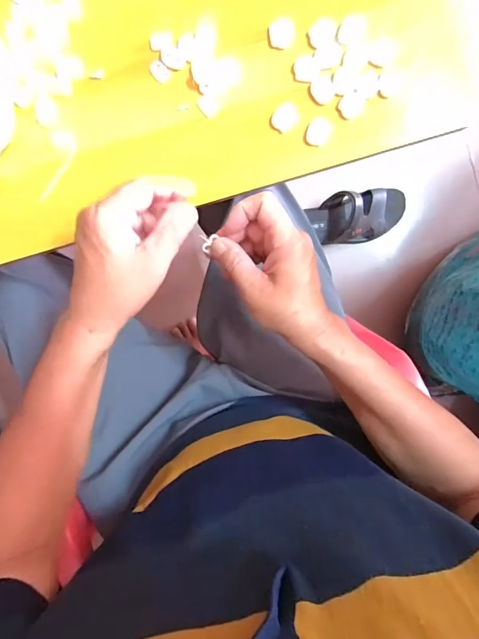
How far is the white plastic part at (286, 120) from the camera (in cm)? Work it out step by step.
Opposite edges: (284, 103), (284, 133)
Actual size ≈ 2.8 cm
Size in pixels = 133 - 103 = 30 px
Focal length ≈ 400 px
Distance from the camera = focal length × actual size / size in pixels = 400 × 2.8 / 30 = 37.3 cm
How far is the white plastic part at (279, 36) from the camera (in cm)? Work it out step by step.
Opposite edges: (281, 18), (281, 50)
Actual size ≈ 2.9 cm
Size in pixels = 50 - 18 = 32 px
Distance from the camera = focal length × actual size / size in pixels = 400 × 2.9 / 32 = 36.2 cm
